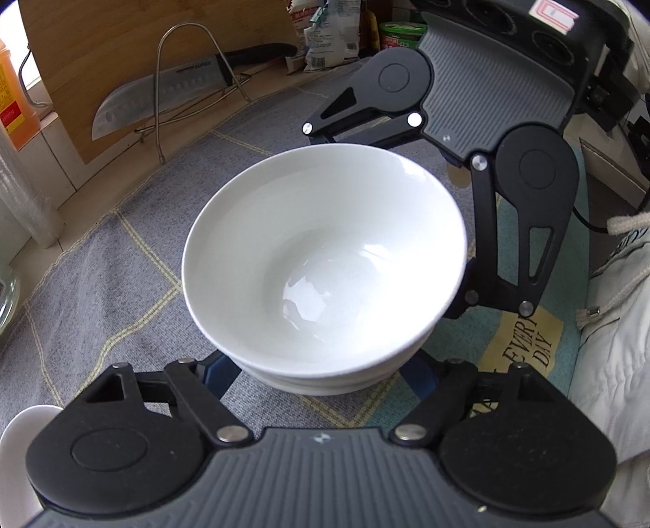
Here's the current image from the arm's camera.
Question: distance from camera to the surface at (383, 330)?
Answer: 13.4 cm.

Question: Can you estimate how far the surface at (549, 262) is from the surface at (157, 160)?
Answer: 38.5 cm.

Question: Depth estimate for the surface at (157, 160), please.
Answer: 31.1 cm.

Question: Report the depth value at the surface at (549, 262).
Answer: 10.6 cm.

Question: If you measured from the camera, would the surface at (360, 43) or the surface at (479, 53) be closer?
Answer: The surface at (479, 53).

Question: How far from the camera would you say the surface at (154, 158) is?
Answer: 31.4 cm.

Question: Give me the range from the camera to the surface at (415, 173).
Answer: 12.5 cm.

